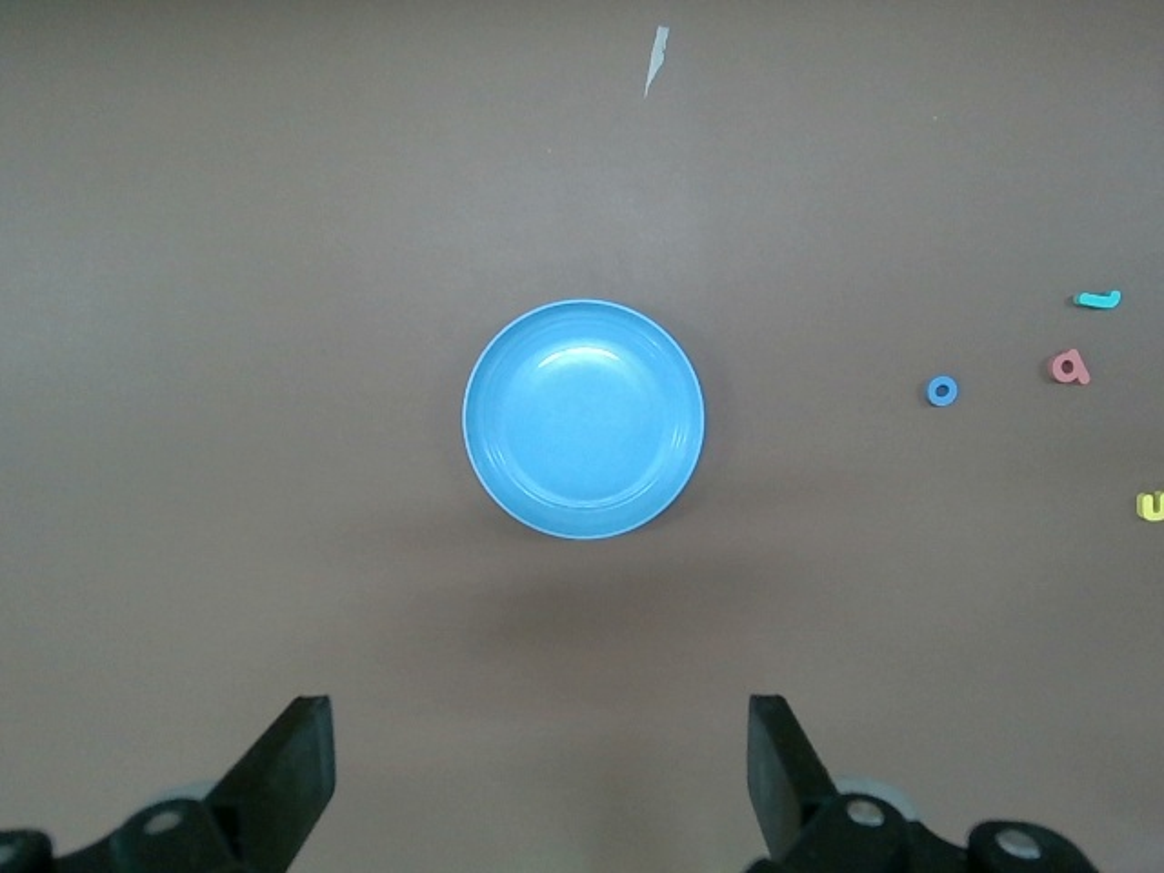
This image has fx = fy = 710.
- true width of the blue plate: 19.6 cm
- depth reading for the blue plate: 58.9 cm
